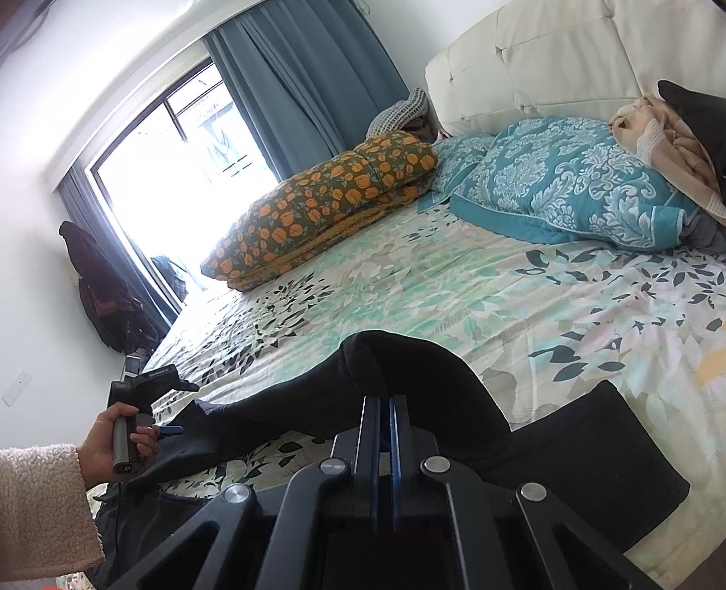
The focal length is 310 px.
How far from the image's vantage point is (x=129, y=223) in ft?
8.336

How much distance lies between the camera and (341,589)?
0.506 feet

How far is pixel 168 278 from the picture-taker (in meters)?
2.953

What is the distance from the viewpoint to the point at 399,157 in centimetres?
99.2

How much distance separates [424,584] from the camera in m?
0.137

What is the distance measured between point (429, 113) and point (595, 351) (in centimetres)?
224.1

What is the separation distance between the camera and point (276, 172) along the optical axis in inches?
88.17

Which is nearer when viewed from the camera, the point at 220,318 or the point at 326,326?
the point at 326,326

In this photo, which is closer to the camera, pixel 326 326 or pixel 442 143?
pixel 326 326

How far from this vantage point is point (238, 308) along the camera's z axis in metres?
1.094

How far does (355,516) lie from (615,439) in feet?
0.686

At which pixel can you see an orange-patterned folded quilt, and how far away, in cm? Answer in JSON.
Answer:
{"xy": [328, 201], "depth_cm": 104.1}

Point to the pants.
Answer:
(288, 407)

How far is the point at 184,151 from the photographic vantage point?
241.1 centimetres

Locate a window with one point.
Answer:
(177, 181)

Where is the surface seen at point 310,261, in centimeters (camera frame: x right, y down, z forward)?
(-19.5, -12.6, 113.1)

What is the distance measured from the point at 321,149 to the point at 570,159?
81.15 inches

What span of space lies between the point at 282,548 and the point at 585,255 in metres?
0.479

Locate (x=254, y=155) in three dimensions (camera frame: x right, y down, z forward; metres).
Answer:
(-0.983, -1.267, 2.472)

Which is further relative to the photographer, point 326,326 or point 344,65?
point 344,65

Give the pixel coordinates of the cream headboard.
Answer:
[553,55]
